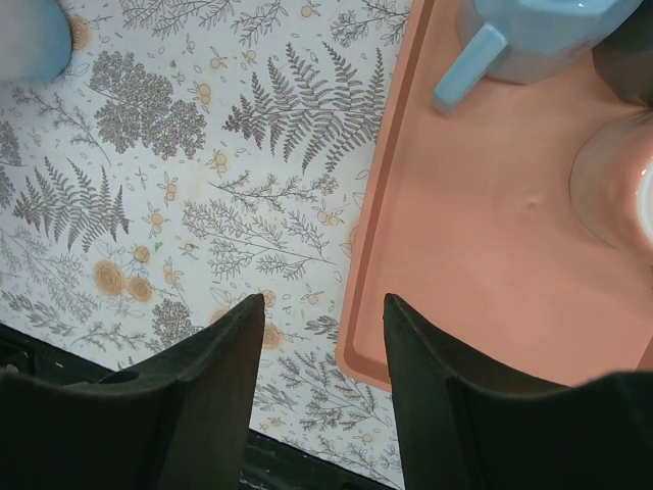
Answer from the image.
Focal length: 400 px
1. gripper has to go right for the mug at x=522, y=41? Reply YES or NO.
YES.
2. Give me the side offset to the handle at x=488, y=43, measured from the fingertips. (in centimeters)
Right by 7.9 cm.
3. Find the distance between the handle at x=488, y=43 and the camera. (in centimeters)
~19.3 cm.
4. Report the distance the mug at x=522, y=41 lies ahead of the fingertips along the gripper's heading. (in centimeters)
~11.0 cm.
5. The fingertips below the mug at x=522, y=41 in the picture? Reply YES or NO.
YES.
